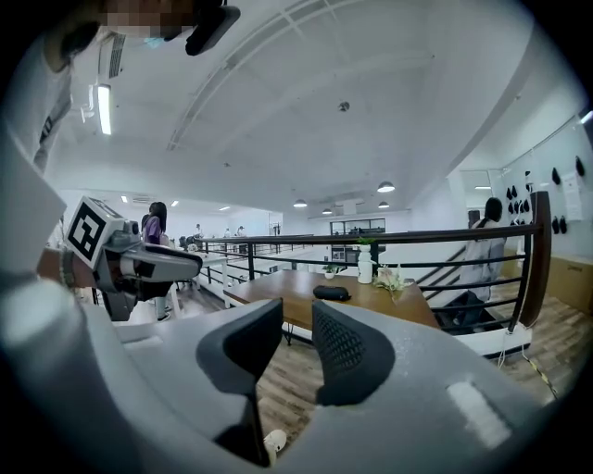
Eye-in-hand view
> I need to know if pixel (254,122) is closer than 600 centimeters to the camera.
yes
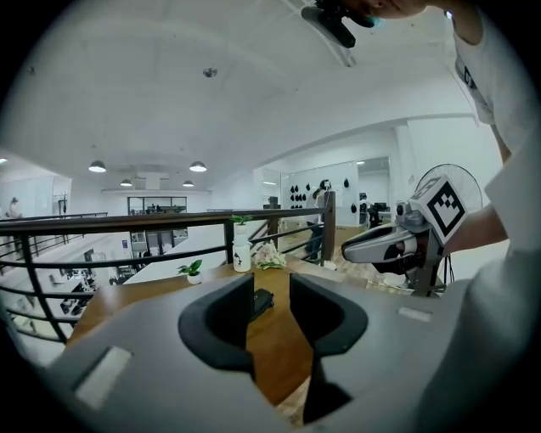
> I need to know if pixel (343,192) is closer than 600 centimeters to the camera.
yes
